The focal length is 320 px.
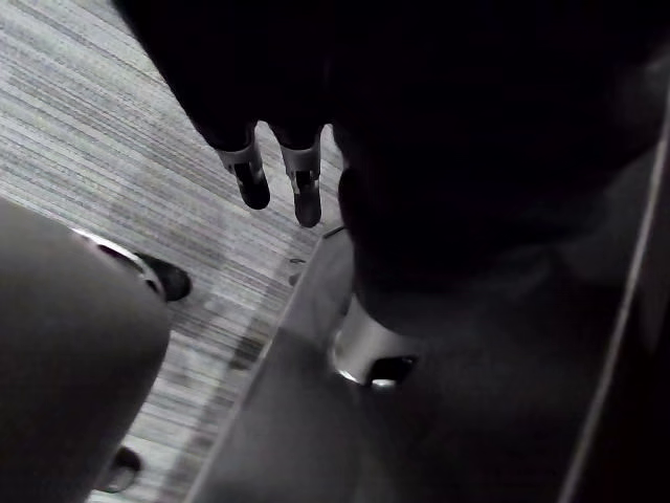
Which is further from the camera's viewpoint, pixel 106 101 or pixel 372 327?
pixel 106 101

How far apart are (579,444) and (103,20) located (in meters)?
0.753

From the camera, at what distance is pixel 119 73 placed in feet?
1.684

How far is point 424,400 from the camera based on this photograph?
12.2 cm

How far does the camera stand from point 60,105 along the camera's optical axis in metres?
0.487

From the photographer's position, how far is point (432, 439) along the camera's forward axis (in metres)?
0.112

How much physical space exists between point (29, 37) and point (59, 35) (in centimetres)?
4.0

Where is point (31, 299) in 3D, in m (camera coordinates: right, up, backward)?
(-0.084, -0.010, -0.085)

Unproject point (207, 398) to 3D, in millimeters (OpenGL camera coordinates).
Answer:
(-237, -237, -554)

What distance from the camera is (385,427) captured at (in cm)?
13.3

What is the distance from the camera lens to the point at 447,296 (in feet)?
0.280

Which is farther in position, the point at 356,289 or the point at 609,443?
the point at 356,289

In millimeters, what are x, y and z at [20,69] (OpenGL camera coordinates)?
(-489, 292, -469)

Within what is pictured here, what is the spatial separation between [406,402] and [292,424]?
4.40 inches

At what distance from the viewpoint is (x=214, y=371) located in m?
0.557

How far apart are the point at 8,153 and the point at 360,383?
24.89 inches

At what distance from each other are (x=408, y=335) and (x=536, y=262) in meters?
0.050

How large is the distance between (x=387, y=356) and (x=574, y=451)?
0.241ft

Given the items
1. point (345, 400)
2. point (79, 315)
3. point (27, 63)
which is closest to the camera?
point (79, 315)

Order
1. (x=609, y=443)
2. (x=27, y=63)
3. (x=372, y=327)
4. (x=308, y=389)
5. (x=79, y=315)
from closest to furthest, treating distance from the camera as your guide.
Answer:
(x=609, y=443) < (x=79, y=315) < (x=372, y=327) < (x=308, y=389) < (x=27, y=63)

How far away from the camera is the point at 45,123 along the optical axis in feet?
1.576

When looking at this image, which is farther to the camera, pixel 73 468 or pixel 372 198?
pixel 73 468

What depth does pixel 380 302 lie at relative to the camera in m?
0.096
